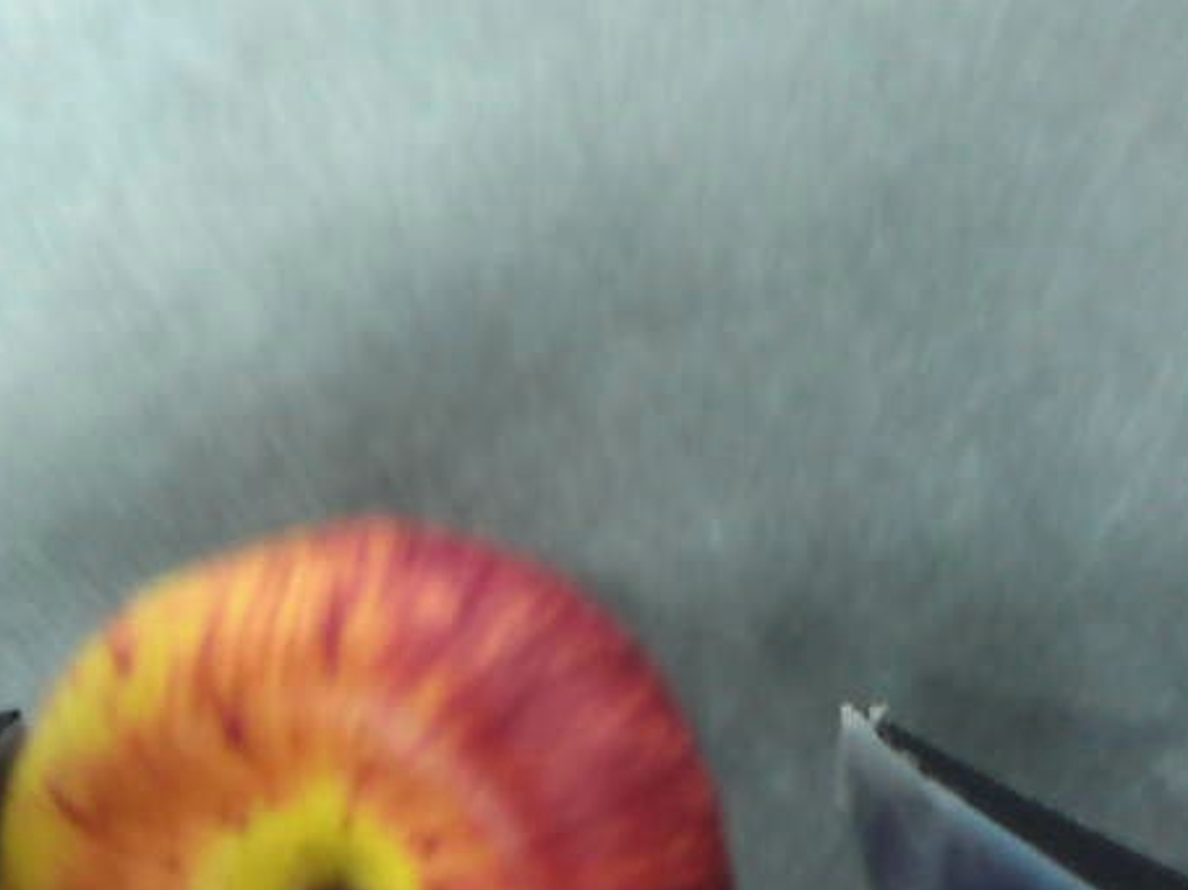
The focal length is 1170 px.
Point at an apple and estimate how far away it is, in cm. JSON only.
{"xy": [379, 859], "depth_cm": 9.9}
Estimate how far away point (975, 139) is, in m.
0.178
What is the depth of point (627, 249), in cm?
17.9
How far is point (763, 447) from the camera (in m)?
0.168
